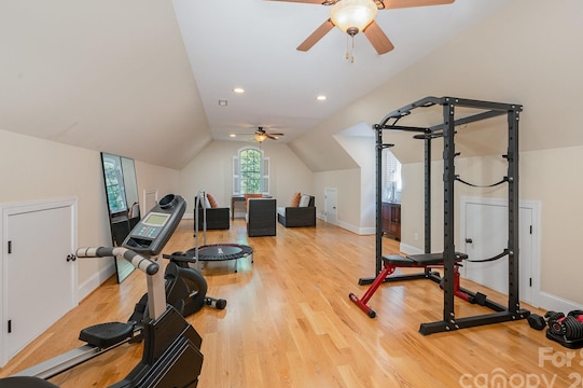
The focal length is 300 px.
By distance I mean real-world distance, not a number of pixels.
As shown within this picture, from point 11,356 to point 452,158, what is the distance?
3.62m

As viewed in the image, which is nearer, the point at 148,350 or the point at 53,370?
the point at 148,350

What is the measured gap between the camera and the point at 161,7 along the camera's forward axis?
7.21 ft

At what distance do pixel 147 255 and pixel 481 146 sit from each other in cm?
360

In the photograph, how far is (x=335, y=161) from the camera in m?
7.99

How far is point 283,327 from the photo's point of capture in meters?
2.63

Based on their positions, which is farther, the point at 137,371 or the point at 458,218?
the point at 458,218

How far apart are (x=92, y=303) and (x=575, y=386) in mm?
3990

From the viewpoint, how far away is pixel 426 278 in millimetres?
3874

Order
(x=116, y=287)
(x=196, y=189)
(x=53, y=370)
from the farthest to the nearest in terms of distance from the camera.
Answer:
(x=196, y=189) → (x=116, y=287) → (x=53, y=370)

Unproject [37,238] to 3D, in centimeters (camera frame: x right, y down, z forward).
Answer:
(-203, 35, 252)

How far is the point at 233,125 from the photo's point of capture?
7210 millimetres

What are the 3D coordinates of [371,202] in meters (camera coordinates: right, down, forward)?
(1.91, 0.18, 7.03)

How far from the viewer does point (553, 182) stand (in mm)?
2709

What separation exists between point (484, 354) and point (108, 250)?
8.38 ft

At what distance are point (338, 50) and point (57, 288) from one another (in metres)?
3.46

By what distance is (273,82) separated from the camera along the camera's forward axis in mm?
4037

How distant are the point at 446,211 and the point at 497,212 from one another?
1.29m

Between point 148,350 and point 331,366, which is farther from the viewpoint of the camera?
point 331,366

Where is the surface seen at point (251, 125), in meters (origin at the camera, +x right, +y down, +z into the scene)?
(-0.93, -1.64, 7.13)

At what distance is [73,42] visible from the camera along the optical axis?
1.87m

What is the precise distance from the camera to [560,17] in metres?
1.89

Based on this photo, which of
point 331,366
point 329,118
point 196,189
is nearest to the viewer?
point 331,366
